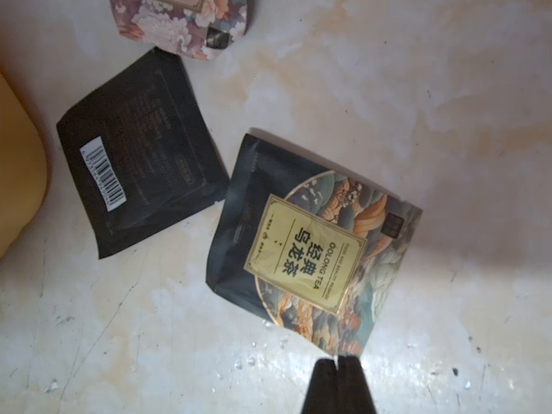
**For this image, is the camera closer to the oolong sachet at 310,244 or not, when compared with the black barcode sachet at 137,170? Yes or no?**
Yes

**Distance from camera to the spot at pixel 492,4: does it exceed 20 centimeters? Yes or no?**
No

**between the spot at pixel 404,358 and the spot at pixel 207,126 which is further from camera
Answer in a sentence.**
Looking at the spot at pixel 404,358 and the spot at pixel 207,126, the one further back is the spot at pixel 207,126.

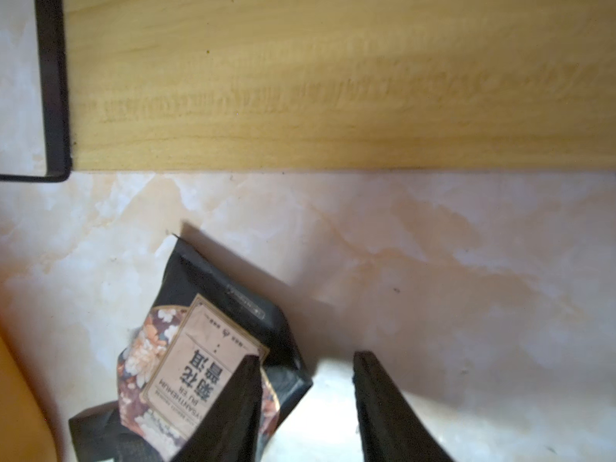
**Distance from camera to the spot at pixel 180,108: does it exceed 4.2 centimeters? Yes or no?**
Yes

